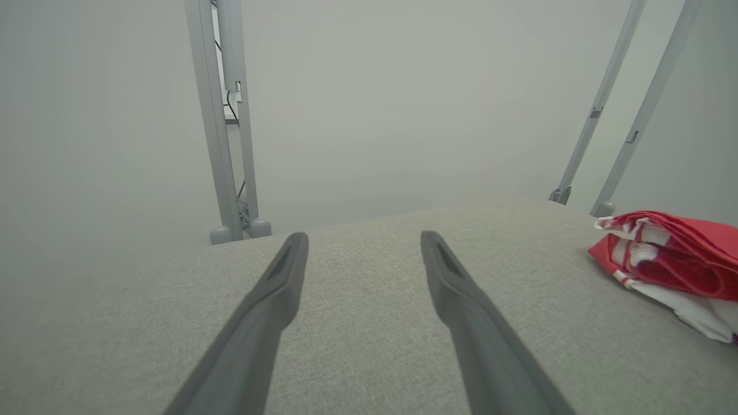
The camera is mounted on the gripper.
Operator: I'm trying to tell which is farther from the camera, pixel (491, 287) or pixel (102, 254).
Robot: pixel (102, 254)
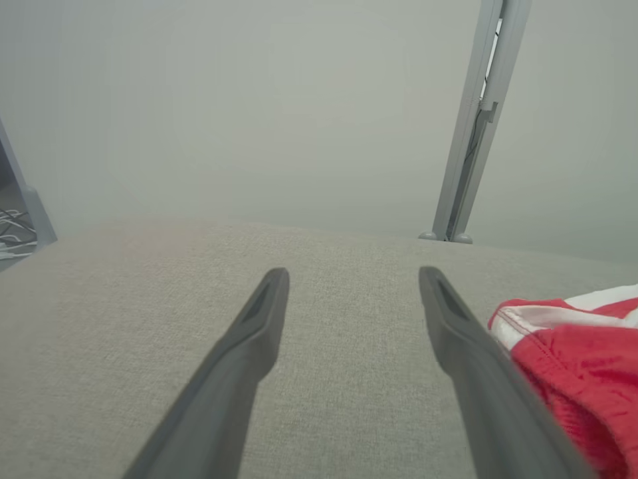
Operator: I'm trying to tell which is farther from the camera, pixel (571, 178) or pixel (51, 220).
Robot: pixel (51, 220)
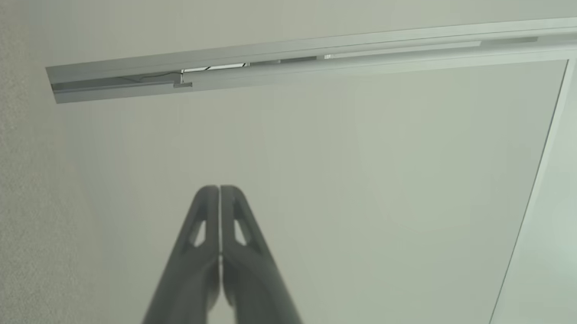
Operator: I'm trying to tell which is farther from the camera, pixel (548, 315) or pixel (493, 120).
Robot: pixel (548, 315)
